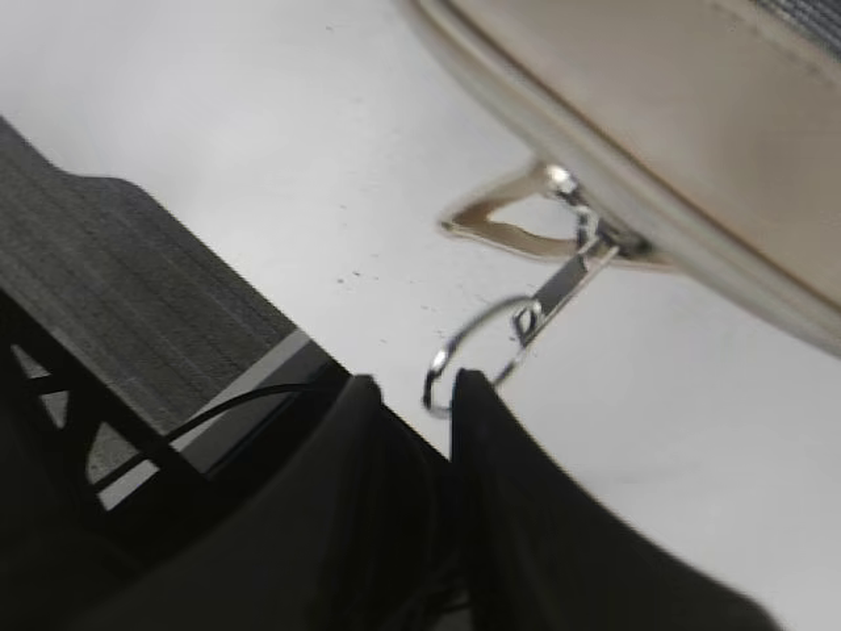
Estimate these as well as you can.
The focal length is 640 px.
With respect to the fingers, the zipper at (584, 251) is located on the right.
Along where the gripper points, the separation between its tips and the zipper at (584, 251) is five inches.
